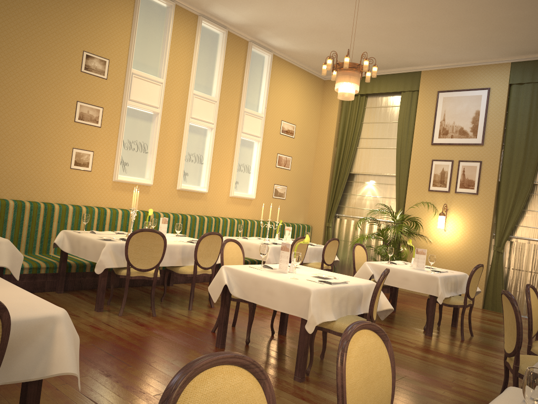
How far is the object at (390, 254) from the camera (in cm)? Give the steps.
Edge pixels: (393, 247), (388, 262)
Actual span: about 22.2 cm
Span in pixels = sqrt((393 - 388)^2 + (262 - 247)^2) = 16 px
Focal length: about 470 px
Depth = focal length * actual span / span in pixels = 470 * 22.2 / 16 = 652.1 cm
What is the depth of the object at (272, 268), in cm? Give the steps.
Edge pixels: (262, 267), (289, 268)
Actual span: about 26.3 cm
Span in pixels = sqrt((289 - 262)^2 + (268 - 267)^2) = 27 px
Depth = focal length * actual span / span in pixels = 470 * 26.3 / 27 = 457.8 cm
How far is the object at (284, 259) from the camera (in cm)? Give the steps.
Edge pixels: (286, 242), (283, 272)
Actual span: about 28.0 cm
Span in pixels = sqrt((286 - 283)^2 + (272 - 242)^2) = 30 px
Depth = focal length * actual span / span in pixels = 470 * 28.0 / 30 = 438.7 cm
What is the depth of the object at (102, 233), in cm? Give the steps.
Edge pixels: (89, 232), (115, 233)
Actual span: about 31.7 cm
Span in pixels = sqrt((115 - 89)^2 + (233 - 232)^2) = 26 px
Depth = focal length * actual span / span in pixels = 470 * 31.7 / 26 = 573.0 cm
